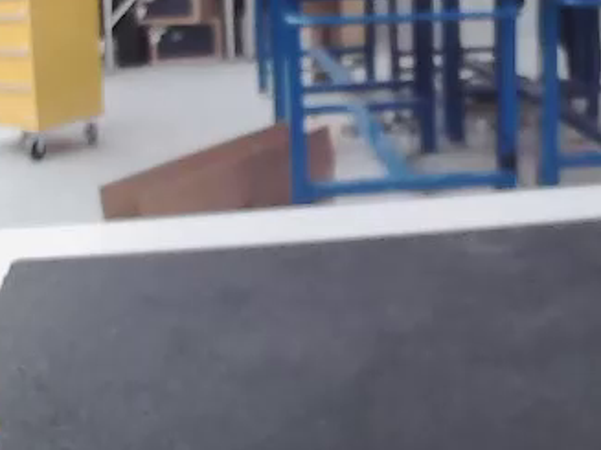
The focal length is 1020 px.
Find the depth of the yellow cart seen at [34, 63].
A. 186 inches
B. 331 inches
A
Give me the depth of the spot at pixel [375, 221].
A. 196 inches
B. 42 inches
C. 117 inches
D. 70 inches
B
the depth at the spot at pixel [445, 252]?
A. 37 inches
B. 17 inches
A
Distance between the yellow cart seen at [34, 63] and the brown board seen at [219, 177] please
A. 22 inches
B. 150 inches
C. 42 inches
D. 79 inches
D
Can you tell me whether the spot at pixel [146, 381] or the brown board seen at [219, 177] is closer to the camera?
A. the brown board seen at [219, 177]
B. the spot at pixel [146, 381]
B
